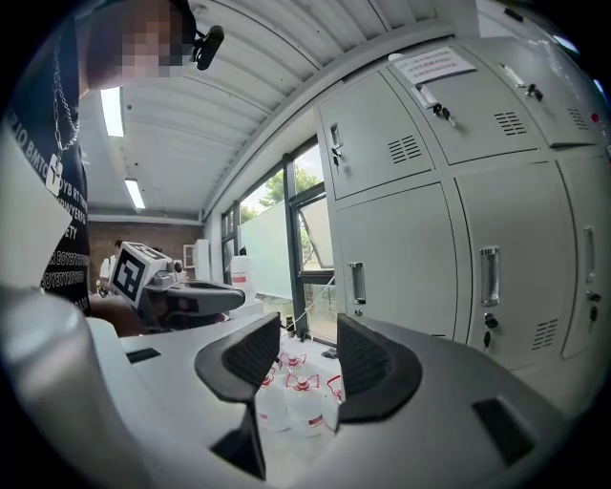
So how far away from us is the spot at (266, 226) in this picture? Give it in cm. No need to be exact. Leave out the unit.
204
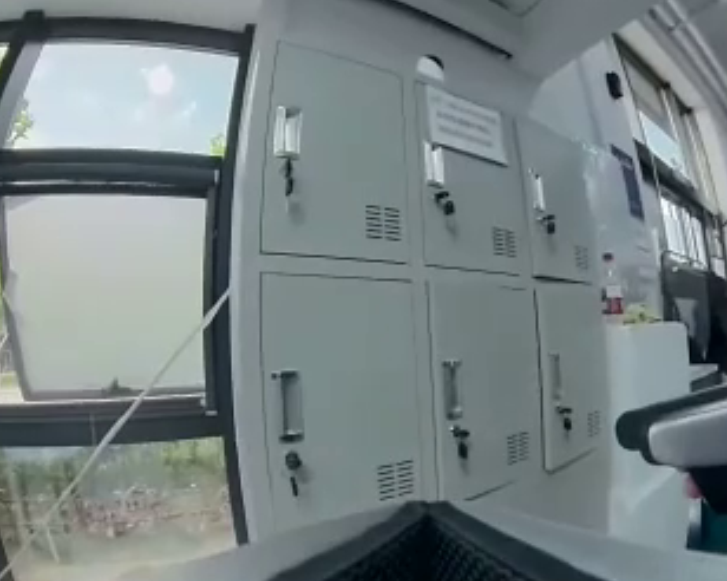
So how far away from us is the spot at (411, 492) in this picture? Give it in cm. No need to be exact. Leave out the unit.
56
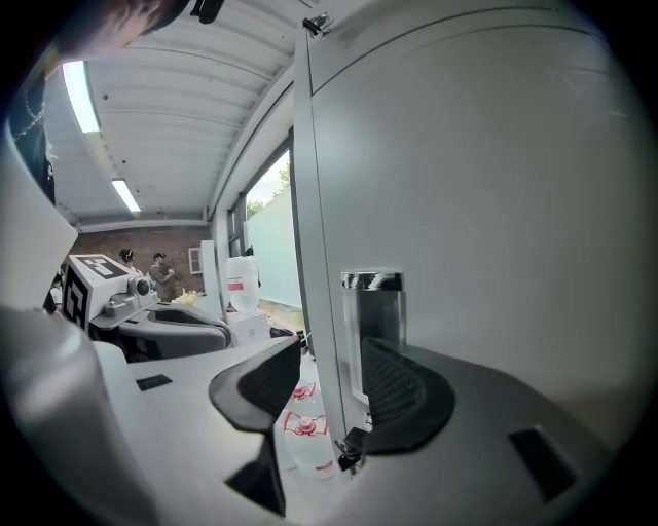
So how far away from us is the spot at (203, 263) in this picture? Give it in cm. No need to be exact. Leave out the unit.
263
